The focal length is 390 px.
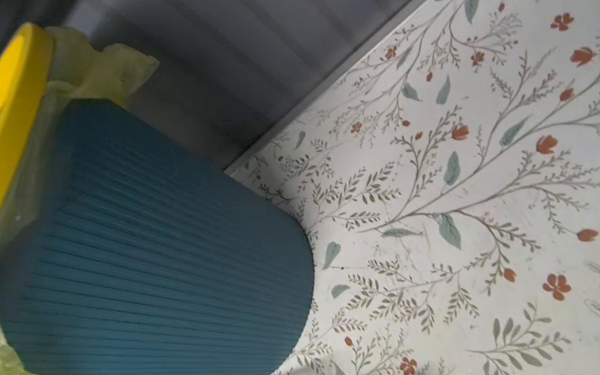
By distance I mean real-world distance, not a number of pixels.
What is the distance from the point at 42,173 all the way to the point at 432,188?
0.991ft

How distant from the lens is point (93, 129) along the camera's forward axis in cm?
26.0

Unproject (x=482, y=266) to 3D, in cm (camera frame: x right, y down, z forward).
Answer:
(14.7, 6.0, 30.6)

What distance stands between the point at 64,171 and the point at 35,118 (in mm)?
32

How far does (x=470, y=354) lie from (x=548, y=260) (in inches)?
3.42

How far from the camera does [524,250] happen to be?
28.9 centimetres

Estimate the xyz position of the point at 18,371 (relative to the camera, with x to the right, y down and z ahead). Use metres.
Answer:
(-0.159, 0.098, 0.220)

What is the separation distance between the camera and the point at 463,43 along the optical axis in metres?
0.394

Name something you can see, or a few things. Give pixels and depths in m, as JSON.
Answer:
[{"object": "bin", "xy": [145, 255], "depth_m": 0.270}]

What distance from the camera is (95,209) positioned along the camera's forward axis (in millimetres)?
246

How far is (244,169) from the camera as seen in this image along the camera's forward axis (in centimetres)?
58.3

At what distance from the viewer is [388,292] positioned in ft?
1.163

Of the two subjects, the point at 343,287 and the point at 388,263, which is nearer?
the point at 388,263

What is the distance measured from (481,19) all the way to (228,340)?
38.0 centimetres

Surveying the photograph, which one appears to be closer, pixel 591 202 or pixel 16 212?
pixel 16 212

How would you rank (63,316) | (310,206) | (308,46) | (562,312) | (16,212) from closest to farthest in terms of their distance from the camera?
(16,212), (63,316), (562,312), (310,206), (308,46)

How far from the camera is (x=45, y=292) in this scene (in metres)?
0.227

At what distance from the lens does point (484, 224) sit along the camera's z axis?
316 mm
